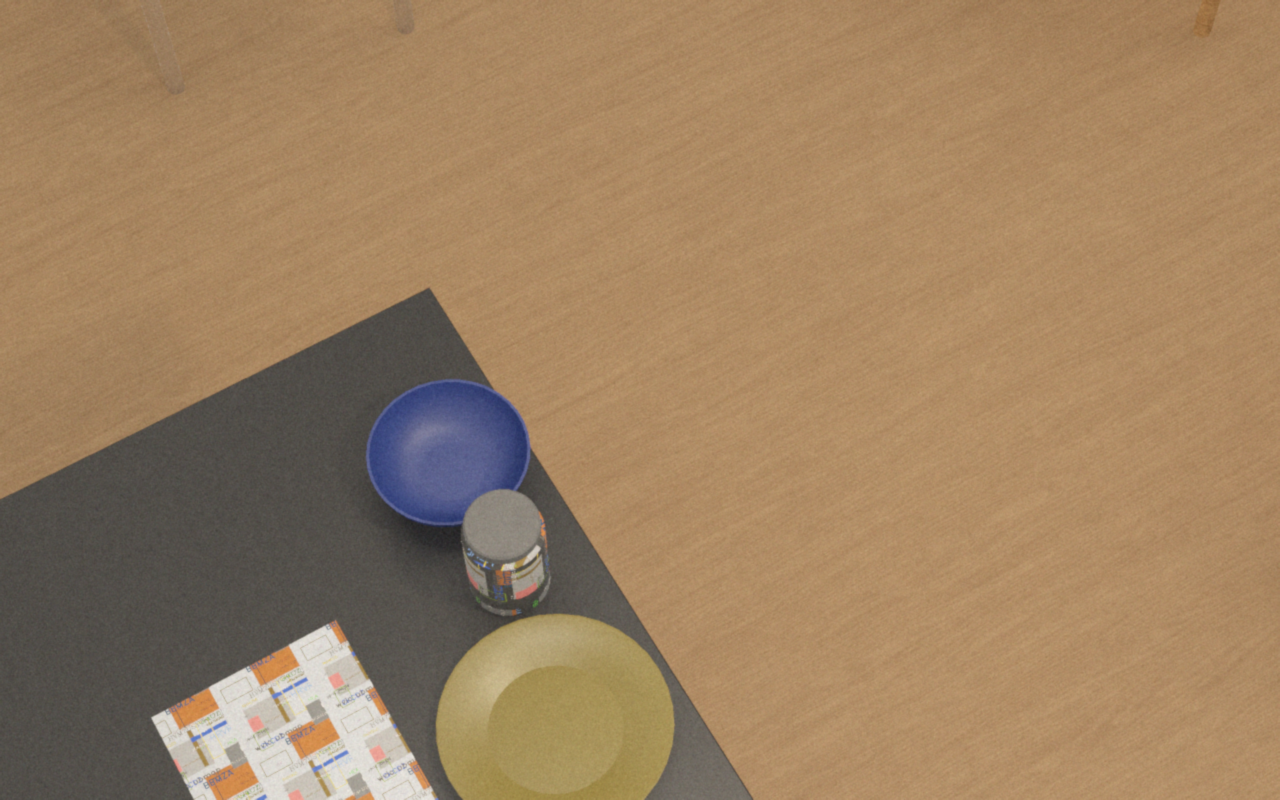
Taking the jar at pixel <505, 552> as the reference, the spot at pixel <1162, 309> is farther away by 1.25 metres.
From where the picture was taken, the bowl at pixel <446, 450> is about 2.60 metres away.
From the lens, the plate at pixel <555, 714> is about 2.45 metres away.
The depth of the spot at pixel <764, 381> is 3.59 metres.
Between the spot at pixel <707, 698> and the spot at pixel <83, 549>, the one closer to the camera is the spot at pixel <83, 549>.
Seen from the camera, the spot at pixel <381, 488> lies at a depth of 2.54 metres.
